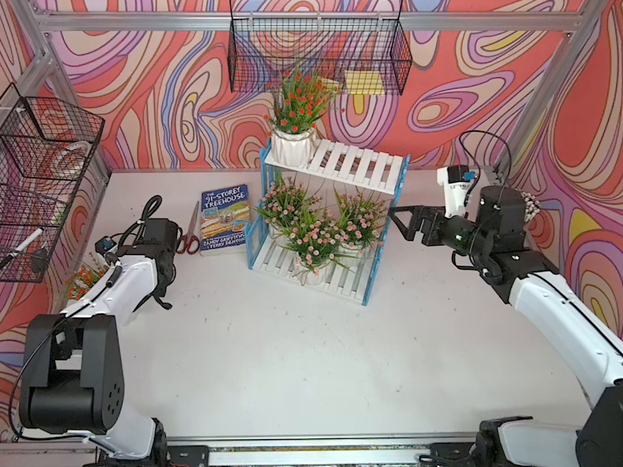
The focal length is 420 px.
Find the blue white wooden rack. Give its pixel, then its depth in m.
(322, 225), 0.882 m
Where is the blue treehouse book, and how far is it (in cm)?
(225, 226), 106.7 cm
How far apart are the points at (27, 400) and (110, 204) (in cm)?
77.7
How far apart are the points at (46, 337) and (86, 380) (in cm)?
6.4
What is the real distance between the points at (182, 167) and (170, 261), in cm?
59.8
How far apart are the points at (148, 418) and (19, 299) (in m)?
0.440
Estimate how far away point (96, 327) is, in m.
0.457
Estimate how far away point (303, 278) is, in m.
0.929
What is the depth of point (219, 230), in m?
1.056
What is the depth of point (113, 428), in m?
0.520
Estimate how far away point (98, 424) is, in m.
0.444
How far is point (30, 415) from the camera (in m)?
0.445
